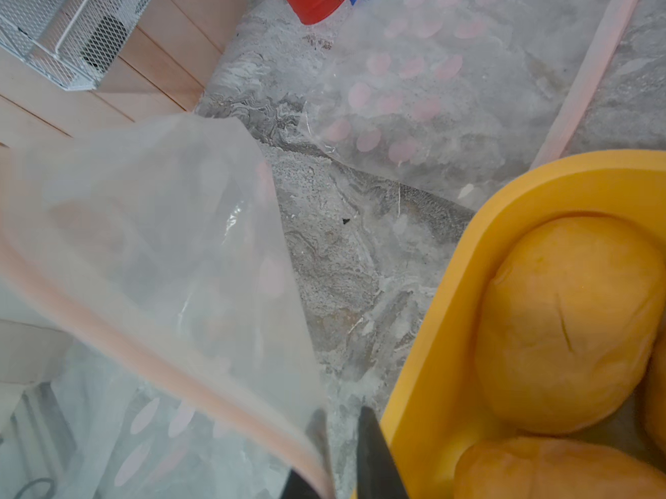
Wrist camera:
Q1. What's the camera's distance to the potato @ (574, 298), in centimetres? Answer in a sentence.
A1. Looking through the camera, the potato @ (574, 298) is about 12.4cm away.

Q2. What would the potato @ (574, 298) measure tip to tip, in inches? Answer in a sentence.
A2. Tip to tip, the potato @ (574, 298) measures about 3.3in.

